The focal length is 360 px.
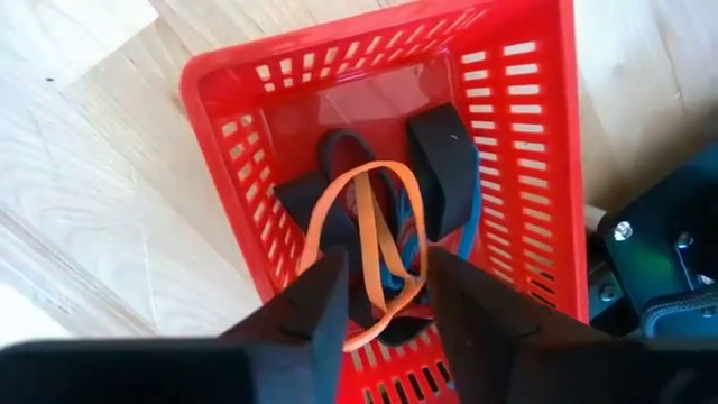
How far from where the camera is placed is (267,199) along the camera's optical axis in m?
0.132

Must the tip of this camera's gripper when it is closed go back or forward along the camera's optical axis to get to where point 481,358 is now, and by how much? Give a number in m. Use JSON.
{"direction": "back", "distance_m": 0.038}

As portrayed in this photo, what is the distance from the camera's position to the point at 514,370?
2.38 inches

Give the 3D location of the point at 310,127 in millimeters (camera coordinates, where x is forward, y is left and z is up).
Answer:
(154, 20, 31)

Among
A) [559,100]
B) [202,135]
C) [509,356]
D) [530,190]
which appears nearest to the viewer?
[509,356]

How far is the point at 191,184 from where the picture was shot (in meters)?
0.153

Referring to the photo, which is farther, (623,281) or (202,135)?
(623,281)

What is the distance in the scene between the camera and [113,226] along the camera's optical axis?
0.151m

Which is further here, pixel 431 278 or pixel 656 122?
pixel 656 122

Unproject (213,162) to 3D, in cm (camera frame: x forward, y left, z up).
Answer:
(9.7, 3.9, 1.0)

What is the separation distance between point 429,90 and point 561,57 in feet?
0.192

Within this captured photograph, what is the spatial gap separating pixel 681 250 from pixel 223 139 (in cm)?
22.6

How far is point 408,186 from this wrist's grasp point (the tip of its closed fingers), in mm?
42

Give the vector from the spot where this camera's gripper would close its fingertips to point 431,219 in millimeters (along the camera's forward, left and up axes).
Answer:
(48, -21, 10)

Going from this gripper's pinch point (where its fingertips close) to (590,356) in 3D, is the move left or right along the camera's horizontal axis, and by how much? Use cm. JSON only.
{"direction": "right", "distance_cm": 1.8}

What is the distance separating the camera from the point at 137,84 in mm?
138

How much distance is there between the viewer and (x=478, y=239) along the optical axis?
18.5 cm

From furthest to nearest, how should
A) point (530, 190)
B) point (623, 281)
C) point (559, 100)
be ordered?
point (623, 281)
point (530, 190)
point (559, 100)

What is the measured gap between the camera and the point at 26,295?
0.152 m

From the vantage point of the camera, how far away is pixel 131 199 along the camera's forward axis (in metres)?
0.149

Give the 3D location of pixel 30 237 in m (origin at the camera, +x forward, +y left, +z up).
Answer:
(0.146, 0.132, -0.015)

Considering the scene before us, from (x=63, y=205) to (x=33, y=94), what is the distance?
0.140 ft

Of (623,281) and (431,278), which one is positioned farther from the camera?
(623,281)

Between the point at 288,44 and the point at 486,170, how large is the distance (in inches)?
4.19

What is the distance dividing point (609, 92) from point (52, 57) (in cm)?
24.2

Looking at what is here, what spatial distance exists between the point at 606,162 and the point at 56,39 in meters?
0.251

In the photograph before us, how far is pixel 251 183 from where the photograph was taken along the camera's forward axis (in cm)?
12.0
